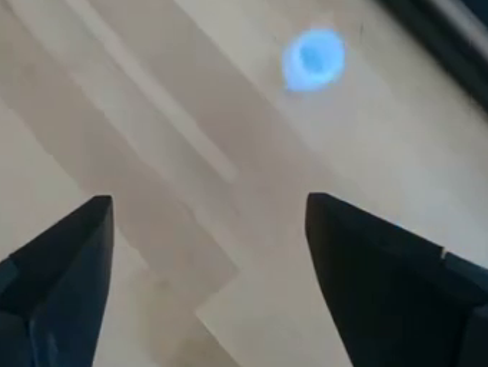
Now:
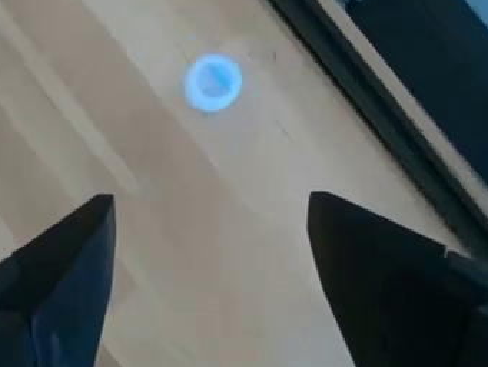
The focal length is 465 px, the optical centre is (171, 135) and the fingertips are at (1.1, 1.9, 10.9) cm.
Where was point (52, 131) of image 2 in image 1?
[144, 121]
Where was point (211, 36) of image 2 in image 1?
[300, 17]
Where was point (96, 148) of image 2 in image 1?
[188, 134]
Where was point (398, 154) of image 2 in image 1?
out of view
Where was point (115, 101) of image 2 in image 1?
[207, 88]
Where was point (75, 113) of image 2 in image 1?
[166, 103]
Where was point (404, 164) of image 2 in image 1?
out of view
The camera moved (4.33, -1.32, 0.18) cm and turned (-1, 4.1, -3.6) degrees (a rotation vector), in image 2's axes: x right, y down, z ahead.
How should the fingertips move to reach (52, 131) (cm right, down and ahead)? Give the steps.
In image 1: (144, 121)
Lens distortion: small
Without the rotation = (144, 121) rotated by (1, -4.1, 3.6) degrees = (112, 110)
Parallax in x = 112 - 52 = 60 px
Pixels from centre = 112 - 171 = -59 px
Depth = (focal length × move right - pixels from centre × move ahead) / parallax = (465 × 4.33 - (-59) × 0.18) / 60 = (2013.45 - (-10.62)) / 60 = 2024.07 / 60 = 33.7 cm
Right of the camera = (x - centre x) × depth / focal length = (52 - 171) × 33.7 / 465 = -8.6 cm
Down from the camera = (y - centre y) × depth / focal length = (131 - 135) × 33.7 / 465 = -0.3 cm
From the fingertips = (right, down, depth) - fingertips = (-8.6, -0.3, 33.7) - (1.1, 1.9, 10.9) = (-9.7, -2.2, 22.8) cm
Between the fingers? no
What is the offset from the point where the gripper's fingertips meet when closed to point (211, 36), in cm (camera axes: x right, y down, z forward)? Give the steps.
In image 1: (300, 17)
Lens distortion: small
Without the rotation = (300, 17) rotated by (1, -4.1, 3.6) degrees = (273, 18)
Parallax in x = 273 - 211 = 62 px
Pixels from centre = 273 - 171 = 102 px
Depth = (focal length × move right - pixels from centre × move ahead) / parallax = (465 × 4.33 - 102 × 0.18) / 62 = (2013.45 - 18.36) / 62 = 1995.09 / 62 = 32.2 cm
Right of the camera = (x - centre x) × depth / focal length = (211 - 171) × 32.2 / 465 = 2.8 cm
Down from the camera = (y - centre y) × depth / focal length = (36 - 135) × 32.2 / 465 = -6.9 cm
From the fingertips = (right, down, depth) - fingertips = (2.8, -6.9, 32.2) - (1.1, 1.9, 10.9) = (1.7, -8.8, 21.3) cm
Between the fingers? no
